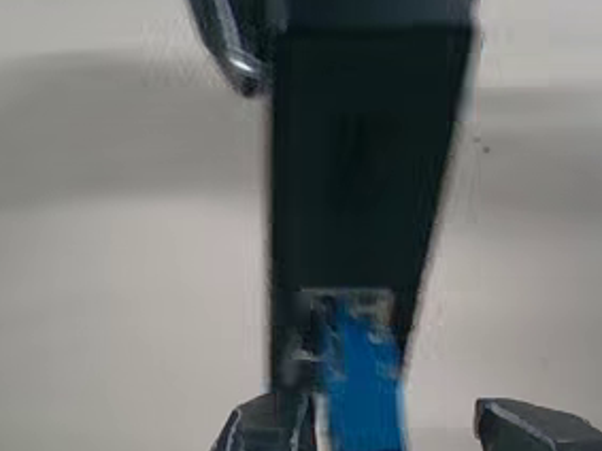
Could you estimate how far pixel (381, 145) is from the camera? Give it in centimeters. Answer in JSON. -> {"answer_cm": 8.1}
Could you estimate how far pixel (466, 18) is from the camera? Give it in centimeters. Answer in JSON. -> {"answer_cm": 7.5}
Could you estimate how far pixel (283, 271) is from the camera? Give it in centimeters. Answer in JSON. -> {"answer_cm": 9.2}
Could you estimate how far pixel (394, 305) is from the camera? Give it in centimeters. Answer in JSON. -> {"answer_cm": 9.3}
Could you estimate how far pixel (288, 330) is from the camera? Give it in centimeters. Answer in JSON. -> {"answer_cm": 9.9}
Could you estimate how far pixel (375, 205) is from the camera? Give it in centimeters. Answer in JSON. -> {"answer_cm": 8.5}
